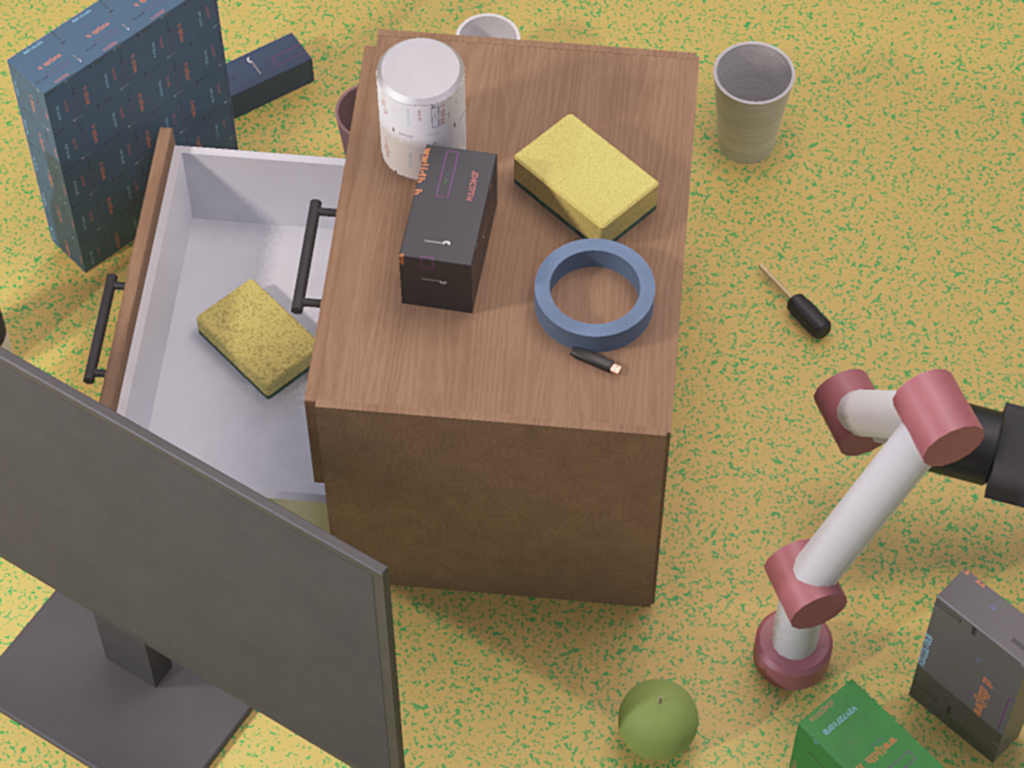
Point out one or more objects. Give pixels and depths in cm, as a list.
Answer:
- plug (595, 360): 212.1 cm

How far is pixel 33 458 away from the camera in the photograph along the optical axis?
200.1 cm

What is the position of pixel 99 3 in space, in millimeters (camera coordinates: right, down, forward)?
(-380, -351, 2368)

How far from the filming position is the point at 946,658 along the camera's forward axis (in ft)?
7.182

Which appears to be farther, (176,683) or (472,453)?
(176,683)

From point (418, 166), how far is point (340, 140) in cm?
43.4

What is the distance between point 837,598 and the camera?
2169mm

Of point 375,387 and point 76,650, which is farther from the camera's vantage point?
point 76,650

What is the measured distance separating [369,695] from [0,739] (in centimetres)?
45.5

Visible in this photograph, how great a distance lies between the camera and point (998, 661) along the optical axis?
2.125 meters

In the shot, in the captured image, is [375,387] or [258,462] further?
[258,462]

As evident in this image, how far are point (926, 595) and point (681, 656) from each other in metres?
0.234

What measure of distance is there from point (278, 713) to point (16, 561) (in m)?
0.277

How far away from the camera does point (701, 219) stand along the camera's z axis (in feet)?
8.453

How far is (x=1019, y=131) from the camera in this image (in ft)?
8.657

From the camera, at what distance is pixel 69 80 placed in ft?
7.624

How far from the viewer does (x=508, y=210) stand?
2.217m

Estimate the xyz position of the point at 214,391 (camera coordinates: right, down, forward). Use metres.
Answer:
(-0.284, 0.007, 2.451)
